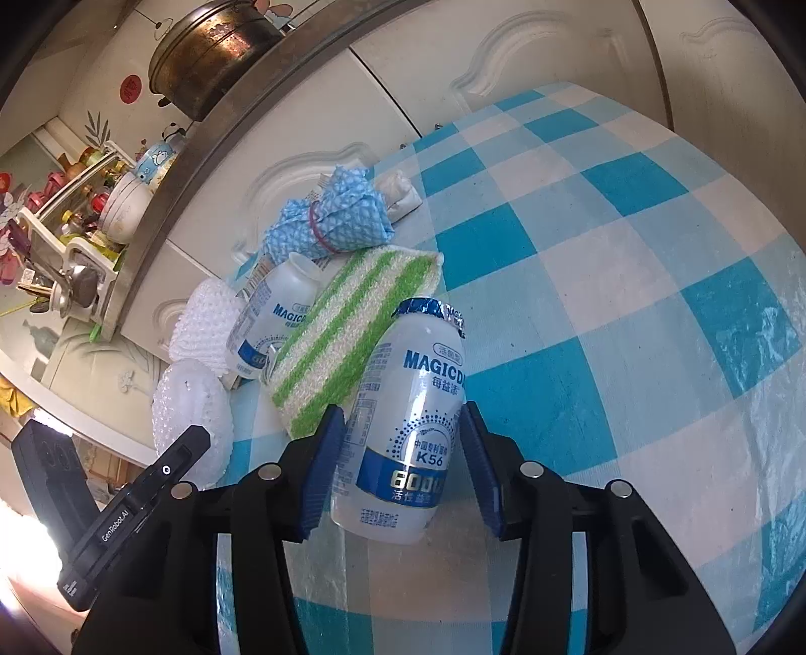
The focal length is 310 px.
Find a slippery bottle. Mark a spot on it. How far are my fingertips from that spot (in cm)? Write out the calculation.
Where the fingertips would meet: at (407, 419), depth: about 12.9 cm
Slippery bottle: at (404, 419), depth: about 10.0 cm
Forward = object depth - fingertip depth = 10.0 - 12.9 = -2.9 cm
Right of the fingertips: about -0.1 cm
Down from the fingertips: about -0.8 cm
Total distance = sqrt(forward^2 + right^2 + down^2) = sqrt((-2.9)^2 + (-0.1)^2 + (-0.8)^2) = 3.0 cm
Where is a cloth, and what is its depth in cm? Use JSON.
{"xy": [348, 219], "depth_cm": 18.0}
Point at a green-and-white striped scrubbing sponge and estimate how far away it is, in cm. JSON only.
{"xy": [320, 365], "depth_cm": 16.7}
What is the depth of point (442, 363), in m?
0.106
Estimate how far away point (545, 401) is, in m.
0.116
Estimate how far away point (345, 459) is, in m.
0.103
